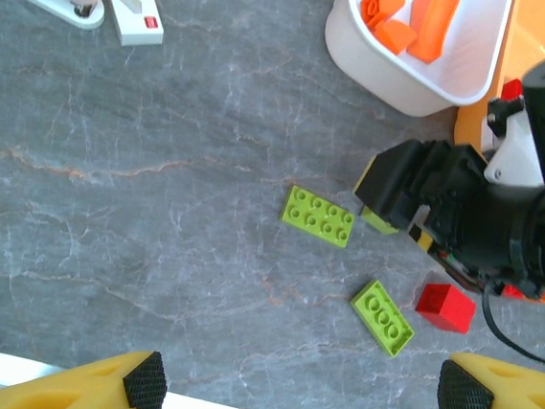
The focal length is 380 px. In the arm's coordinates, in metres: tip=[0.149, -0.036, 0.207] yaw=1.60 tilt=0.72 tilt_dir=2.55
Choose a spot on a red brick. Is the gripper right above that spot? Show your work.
Red brick: at (445, 307)
Where the gripper would land: (181, 308)
Error right in the image ~ 0.227 m
Error up in the image ~ -0.009 m
Image right, in the arm's axes = (cos(yaw), sin(yaw)) = (cos(1.60), sin(1.60)) = (-0.029, 1.000)
Image up, in the arm's axes = (-sin(yaw), cos(yaw)) = (-1.000, -0.029)
Move = error right * image right + error up * image up = 0.227 * (-0.029, 1.000) + (-0.009) * (-1.000, -0.029) = (0.002, 0.227) m
Target = tip + move = (0.149, -0.036) + (0.002, 0.227) = (0.151, 0.191) m
Length of the move = sqrt(0.002**2 + 0.227**2) = 0.227 m
Lined up (within 0.02 m)? 0.227 >= 0.02, so no
